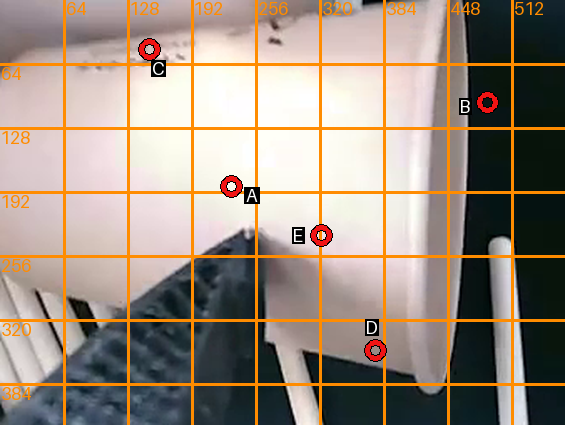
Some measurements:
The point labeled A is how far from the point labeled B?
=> Close to 76 mm.
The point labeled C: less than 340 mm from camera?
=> Yes.
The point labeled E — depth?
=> That's 124 mm.
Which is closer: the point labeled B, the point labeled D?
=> The point labeled D, I think.
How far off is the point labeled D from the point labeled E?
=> Roughly 22 mm in a straight line.
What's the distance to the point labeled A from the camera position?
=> It's roughly 132 mm from the lens.
